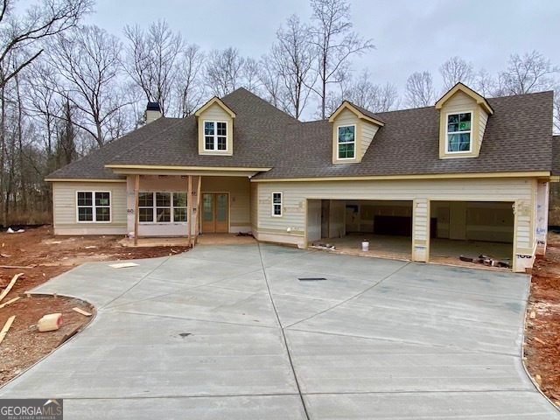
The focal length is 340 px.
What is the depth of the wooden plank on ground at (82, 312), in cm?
640.0
